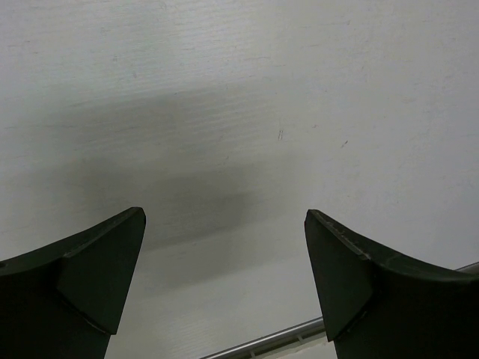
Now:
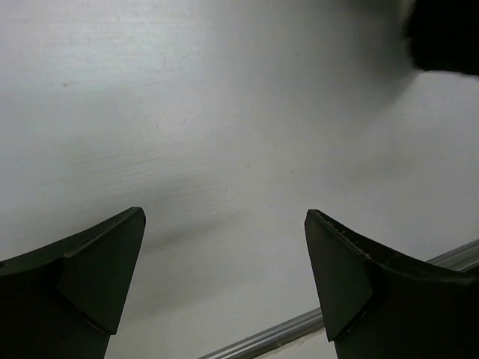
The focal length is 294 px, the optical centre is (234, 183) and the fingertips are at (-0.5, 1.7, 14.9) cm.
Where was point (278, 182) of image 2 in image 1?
[321, 161]
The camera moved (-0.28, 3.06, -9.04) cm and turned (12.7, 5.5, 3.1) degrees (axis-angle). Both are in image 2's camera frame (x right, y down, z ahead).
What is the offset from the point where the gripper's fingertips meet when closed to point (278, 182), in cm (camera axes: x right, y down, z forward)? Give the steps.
Match in image 1: (321, 161)
Lens distortion: small
Corrected for the turn = (321, 161) rotated by (-12.7, -5.5, -3.1) degrees = (292, 222)
Shift in y = 222 - 182 = 40 px
Pixels from centre = 222 - 183 = 39 px
Depth = (focal length * move down - pixels from centre * move ahead) / shift = (294 * 3.06 - 39 * (-9.04)) / 40 = (899.64 - (-352.56)) / 40 = 1252.2 / 40 = 31.3 cm
Right of the camera = (x - centre x) * depth / focal length = (278 - 234) * 31.3 / 294 = 4.7 cm
Down from the camera = (y - centre y) * depth / focal length = (182 - 183) * 31.3 / 294 = -0.1 cm
From the fingertips = (right, down, depth) - fingertips = (4.7, -0.1, 31.3) - (-0.5, 1.7, 14.9) = (5.2, -1.8, 16.4) cm
Is that point where the fingertips would close? no
